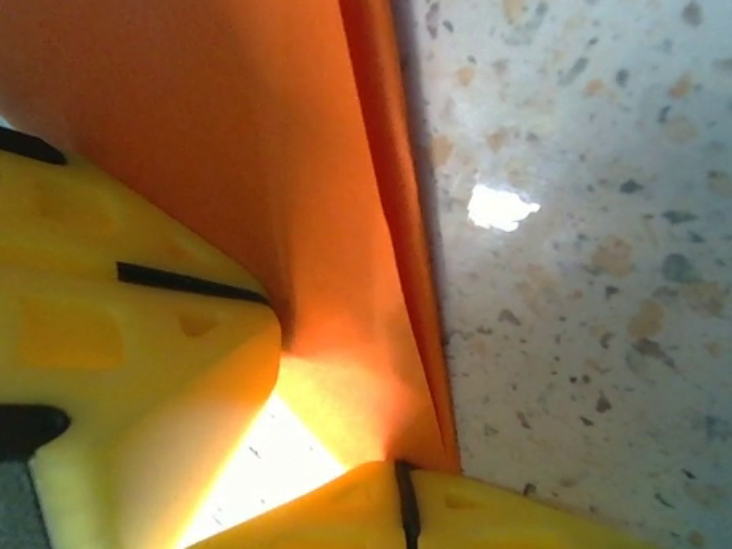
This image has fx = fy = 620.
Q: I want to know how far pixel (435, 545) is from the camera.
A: 2.6 in from the camera.
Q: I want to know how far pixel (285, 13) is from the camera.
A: 2.5 in from the camera.
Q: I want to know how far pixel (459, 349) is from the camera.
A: 2.9 in from the camera.
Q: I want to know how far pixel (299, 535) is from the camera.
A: 2.8 in from the camera.
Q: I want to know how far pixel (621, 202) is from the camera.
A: 2.1 in from the camera.
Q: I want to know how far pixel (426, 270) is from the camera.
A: 2.8 in from the camera.
